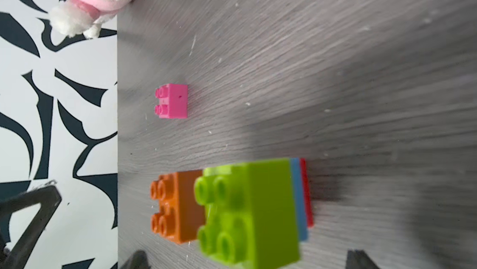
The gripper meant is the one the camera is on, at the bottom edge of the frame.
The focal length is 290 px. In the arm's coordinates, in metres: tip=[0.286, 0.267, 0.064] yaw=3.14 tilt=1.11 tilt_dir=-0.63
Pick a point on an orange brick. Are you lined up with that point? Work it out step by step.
Orange brick: at (177, 222)
Going straight down, the gripper lands at: (259, 264)
Offset right in the image ≈ -0.056 m
Offset up in the image ≈ 0.000 m
Image right, in the arm's axes = (cos(yaw), sin(yaw)) = (cos(3.14), sin(3.14)) = (-1.000, 0.002)
Image up, in the arm's axes = (-sin(yaw), cos(yaw)) = (-0.002, -1.000)
Move = offset right · image right + offset up · image up = -0.056 · (-1.000, 0.002) + 0.000 · (-0.002, -1.000) = (0.056, 0.000) m
Goal = tip + move = (0.286, 0.267) + (0.056, 0.000) = (0.342, 0.267) m
Length of the move = √(0.056² + 0.000²) = 0.056 m
Lined up (within 0.02 m)? 0.056 ≥ 0.02, so no
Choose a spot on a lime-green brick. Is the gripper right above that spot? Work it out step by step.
Lime-green brick: at (248, 234)
Going straight down, the gripper lands at: (259, 264)
Offset right in the image ≈ 0.000 m
Offset up in the image ≈ 0.010 m
Image right, in the arm's axes = (cos(yaw), sin(yaw)) = (cos(3.14), sin(3.14)) = (-1.000, 0.002)
Image up, in the arm's axes = (-sin(yaw), cos(yaw)) = (-0.002, -1.000)
Move = offset right · image right + offset up · image up = 0.000 · (-1.000, 0.002) + 0.010 · (-0.002, -1.000) = (0.000, -0.010) m
Goal = tip + move = (0.286, 0.267) + (0.000, -0.010) = (0.286, 0.257) m
Length of the move = √(0.000² + (-0.010)²) = 0.010 m
Lined up (within 0.02 m)? 0.010 < 0.02, so yes
